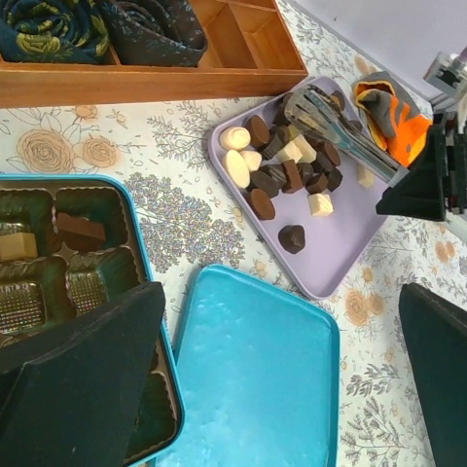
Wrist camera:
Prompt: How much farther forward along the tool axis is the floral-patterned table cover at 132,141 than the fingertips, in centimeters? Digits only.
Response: 22

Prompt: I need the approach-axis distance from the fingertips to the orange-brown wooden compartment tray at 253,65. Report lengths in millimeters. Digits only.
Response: 352

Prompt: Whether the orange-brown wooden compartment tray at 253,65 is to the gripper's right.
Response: no

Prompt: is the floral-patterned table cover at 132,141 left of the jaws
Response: yes

